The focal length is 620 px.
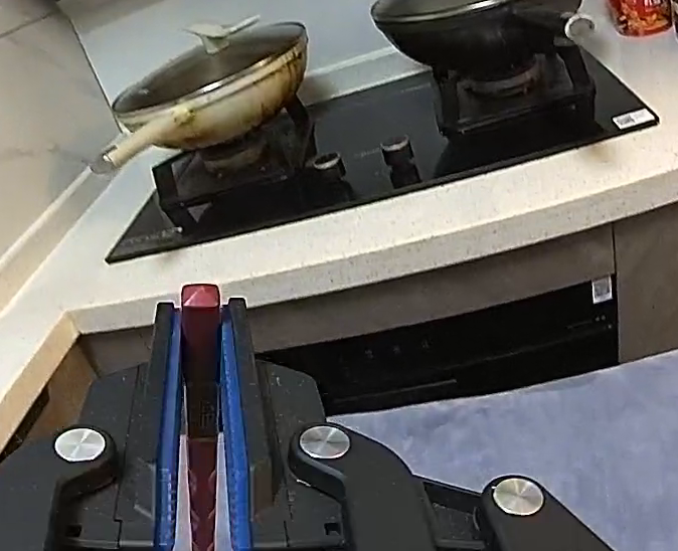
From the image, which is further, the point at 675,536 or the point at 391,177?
the point at 391,177

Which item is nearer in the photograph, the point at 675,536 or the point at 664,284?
the point at 675,536

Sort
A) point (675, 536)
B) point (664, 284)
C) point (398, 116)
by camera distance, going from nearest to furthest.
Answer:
point (675, 536) < point (664, 284) < point (398, 116)

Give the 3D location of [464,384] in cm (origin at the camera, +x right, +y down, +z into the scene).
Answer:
(16.2, 14.1, 78.0)

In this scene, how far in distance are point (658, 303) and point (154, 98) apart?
0.73m

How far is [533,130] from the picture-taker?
2.497 ft

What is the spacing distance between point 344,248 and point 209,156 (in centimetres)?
36.3

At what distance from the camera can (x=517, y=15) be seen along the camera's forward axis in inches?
26.23

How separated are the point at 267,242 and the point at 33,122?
527mm

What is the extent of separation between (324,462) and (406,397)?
751mm

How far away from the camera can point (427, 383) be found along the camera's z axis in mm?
789

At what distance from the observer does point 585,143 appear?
69.1 cm

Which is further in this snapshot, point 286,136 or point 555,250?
point 286,136

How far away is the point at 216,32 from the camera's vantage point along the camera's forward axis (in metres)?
0.82

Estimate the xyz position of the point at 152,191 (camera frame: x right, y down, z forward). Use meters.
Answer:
(-0.320, -0.143, 1.033)

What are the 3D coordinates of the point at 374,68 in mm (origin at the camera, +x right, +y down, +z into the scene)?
(74, -378, 1115)

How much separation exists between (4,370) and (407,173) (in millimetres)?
554

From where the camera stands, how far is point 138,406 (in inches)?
3.51

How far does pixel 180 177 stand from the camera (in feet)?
3.15

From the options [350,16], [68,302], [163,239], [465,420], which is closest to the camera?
[465,420]

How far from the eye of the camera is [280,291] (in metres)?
0.71

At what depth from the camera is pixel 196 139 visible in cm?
83.0

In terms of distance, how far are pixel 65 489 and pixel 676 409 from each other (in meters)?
0.49
